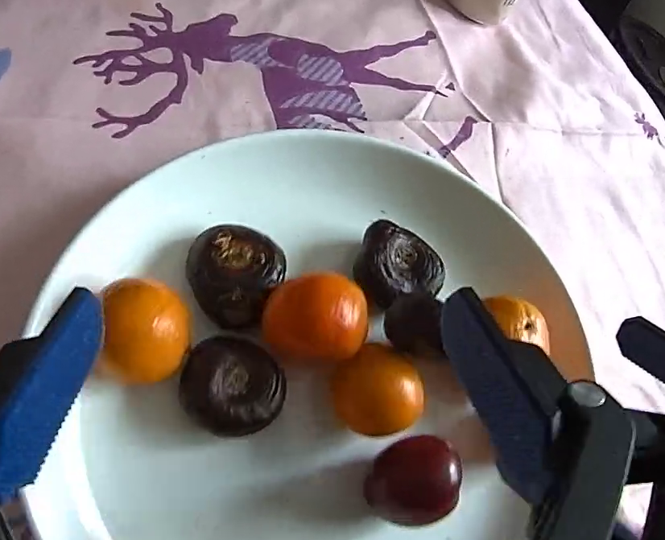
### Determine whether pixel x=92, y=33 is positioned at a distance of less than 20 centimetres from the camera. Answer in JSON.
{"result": false}

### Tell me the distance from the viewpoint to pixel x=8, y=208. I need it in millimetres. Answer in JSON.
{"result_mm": 194}

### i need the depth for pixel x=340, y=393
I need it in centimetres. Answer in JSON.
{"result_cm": 19.2}

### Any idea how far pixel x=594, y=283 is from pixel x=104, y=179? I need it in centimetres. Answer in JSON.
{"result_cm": 28.9}

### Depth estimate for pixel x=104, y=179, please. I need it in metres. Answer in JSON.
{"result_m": 0.214}

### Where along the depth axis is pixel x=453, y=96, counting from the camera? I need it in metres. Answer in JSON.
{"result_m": 0.307}

